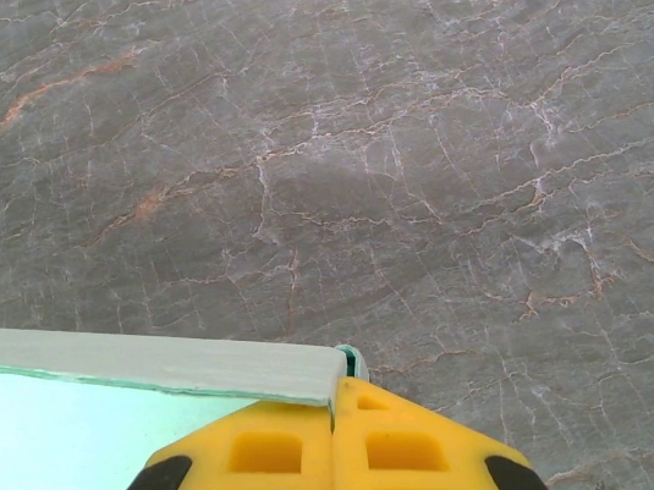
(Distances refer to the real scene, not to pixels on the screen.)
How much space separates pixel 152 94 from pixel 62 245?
0.097 metres

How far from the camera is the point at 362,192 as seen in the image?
23.8 cm

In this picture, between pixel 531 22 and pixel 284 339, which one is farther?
pixel 531 22

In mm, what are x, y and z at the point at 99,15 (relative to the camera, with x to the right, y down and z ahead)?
(-145, -146, 298)

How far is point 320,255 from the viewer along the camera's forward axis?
230 mm

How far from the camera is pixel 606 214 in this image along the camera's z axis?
0.220m

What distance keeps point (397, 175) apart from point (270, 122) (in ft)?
0.248

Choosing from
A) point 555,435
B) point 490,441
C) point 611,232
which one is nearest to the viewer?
point 490,441

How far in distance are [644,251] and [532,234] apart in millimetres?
49

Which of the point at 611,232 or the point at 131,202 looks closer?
the point at 611,232

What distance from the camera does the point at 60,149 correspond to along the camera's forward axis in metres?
0.268

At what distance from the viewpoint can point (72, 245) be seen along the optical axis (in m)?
0.248

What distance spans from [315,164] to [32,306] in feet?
0.518

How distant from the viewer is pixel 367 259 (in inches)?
8.92

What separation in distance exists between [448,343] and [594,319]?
0.064 metres

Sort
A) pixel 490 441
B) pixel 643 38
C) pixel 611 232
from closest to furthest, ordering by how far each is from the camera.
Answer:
pixel 490 441, pixel 611 232, pixel 643 38

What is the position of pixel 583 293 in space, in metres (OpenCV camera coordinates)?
(0.114, 0.022, 0.210)

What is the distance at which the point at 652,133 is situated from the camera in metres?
0.229

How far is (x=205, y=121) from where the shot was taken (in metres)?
0.262

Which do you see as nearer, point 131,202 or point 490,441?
point 490,441

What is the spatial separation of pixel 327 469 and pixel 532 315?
6.79 inches

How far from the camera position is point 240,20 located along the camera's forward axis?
28.3 centimetres

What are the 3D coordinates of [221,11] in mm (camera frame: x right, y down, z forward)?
(-65, -144, 287)
